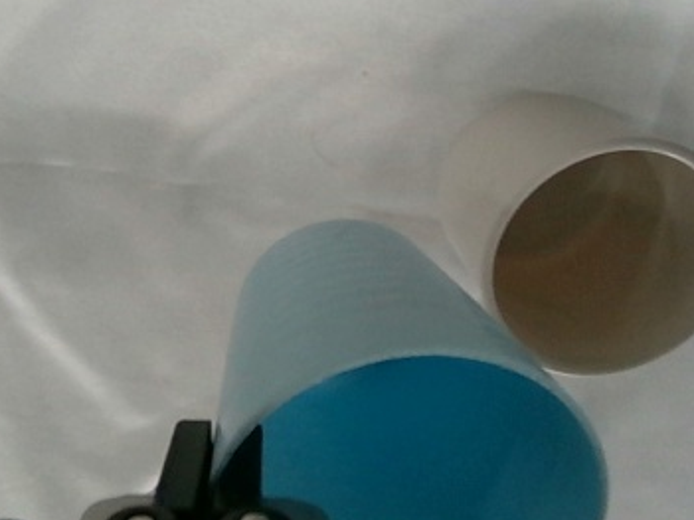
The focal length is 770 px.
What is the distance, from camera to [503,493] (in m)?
0.184

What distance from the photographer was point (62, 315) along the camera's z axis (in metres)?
0.357

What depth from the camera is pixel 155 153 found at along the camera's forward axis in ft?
1.081

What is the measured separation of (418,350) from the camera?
13.1 cm

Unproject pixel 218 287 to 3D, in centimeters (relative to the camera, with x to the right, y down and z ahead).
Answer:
(-6.1, 1.3, 36.3)

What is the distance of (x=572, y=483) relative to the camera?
168 mm

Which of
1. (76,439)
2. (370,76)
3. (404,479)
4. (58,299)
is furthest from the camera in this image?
(76,439)

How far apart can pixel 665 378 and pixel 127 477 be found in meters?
0.284

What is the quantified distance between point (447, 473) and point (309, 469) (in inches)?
1.38

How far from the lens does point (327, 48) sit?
320 mm

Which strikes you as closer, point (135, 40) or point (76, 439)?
point (135, 40)

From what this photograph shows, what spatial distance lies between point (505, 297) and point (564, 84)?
0.318 feet

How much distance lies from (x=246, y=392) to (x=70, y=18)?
8.59 inches

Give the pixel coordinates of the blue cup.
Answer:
(408, 408)

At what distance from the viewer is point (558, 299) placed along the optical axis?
344 millimetres

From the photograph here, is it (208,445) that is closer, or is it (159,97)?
(208,445)

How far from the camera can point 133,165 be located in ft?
1.084

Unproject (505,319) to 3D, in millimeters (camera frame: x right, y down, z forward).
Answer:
(61, 23, 310)
